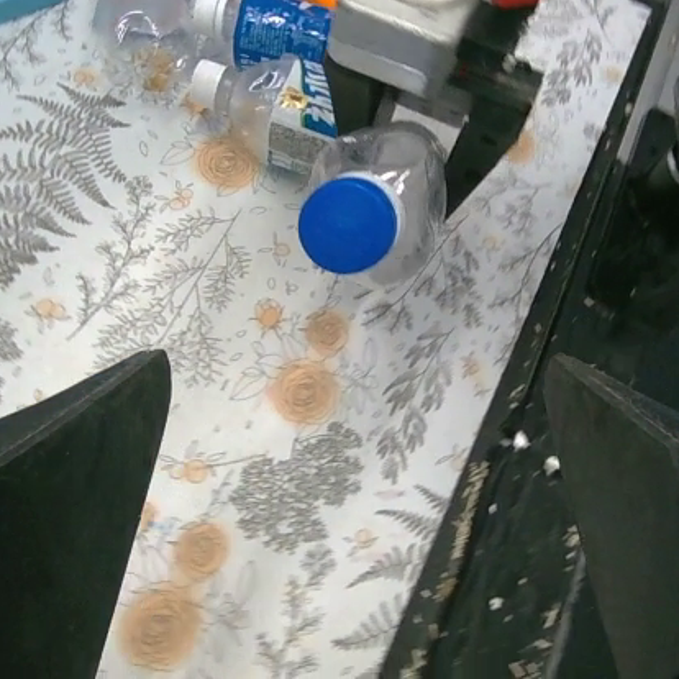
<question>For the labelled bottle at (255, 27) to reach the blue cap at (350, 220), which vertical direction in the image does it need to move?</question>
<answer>Down.</answer>
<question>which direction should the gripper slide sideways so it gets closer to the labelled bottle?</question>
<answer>Left.</answer>
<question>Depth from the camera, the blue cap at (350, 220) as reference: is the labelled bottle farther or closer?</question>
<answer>Farther.</answer>
